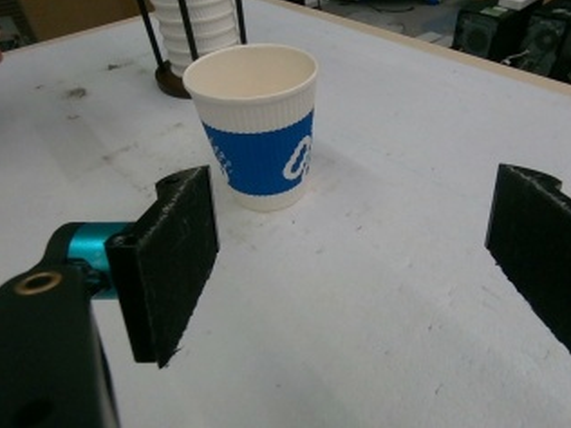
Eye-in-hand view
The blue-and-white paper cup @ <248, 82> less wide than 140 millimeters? yes
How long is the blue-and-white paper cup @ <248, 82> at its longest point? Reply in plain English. Best guess, 107 millimeters.
